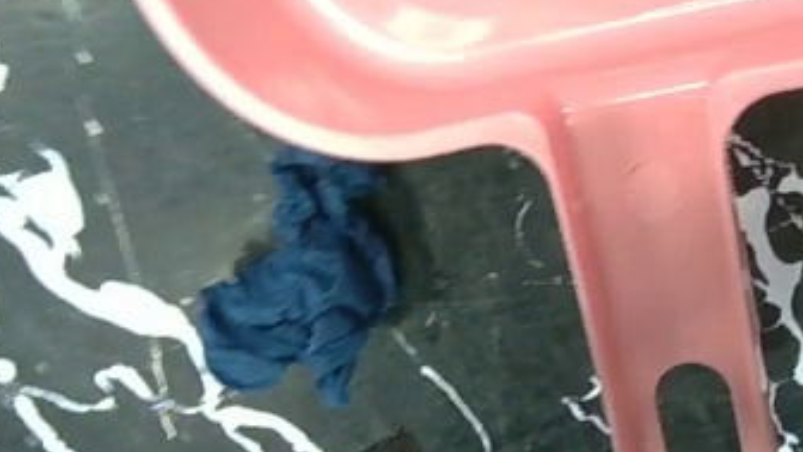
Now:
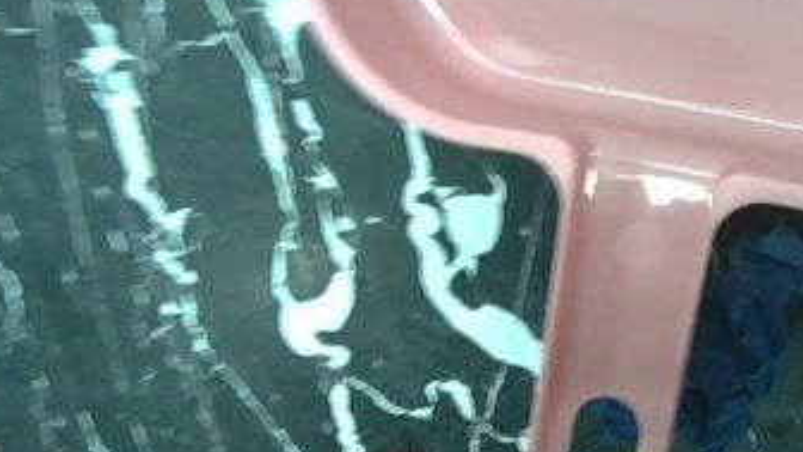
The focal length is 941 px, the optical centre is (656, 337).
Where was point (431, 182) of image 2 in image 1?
out of view
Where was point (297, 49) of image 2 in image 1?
out of view
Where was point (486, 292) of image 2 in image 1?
[98, 271]
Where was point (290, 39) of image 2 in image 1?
out of view
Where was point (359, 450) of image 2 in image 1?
out of view
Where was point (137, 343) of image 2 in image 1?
out of view
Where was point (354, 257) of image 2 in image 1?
out of view
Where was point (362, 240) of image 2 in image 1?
out of view
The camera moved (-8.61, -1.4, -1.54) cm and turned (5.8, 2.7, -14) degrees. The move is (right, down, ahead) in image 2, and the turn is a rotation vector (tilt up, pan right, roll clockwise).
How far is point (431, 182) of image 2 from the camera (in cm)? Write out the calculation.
In image 1: out of view, so can't triangulate
Depth ≈ 20.3 cm
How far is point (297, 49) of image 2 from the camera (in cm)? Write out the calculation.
In image 1: out of view, so can't triangulate
Depth ≈ 19.7 cm
